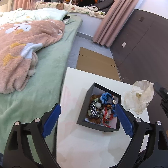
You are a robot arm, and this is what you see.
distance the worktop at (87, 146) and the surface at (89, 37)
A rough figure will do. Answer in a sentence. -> The 3D distance between the worktop at (87, 146) and the surface at (89, 37) comes to 180 centimeters.
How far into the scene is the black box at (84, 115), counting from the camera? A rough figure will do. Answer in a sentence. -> The camera's distance to the black box at (84, 115) comes out to 17 centimeters.
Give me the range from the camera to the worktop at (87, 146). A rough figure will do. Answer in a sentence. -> In this image, the depth of the worktop at (87, 146) is roughly 17 centimeters.
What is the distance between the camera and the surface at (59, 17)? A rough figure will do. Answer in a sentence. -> The surface at (59, 17) is at a depth of 49 centimeters.
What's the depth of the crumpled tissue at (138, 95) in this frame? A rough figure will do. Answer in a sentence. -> Judging by eye, the crumpled tissue at (138, 95) is 16 centimeters from the camera.
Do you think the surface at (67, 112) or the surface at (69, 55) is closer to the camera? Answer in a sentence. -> Between the surface at (69, 55) and the surface at (67, 112), the nearer to the camera turns out to be the surface at (67, 112).
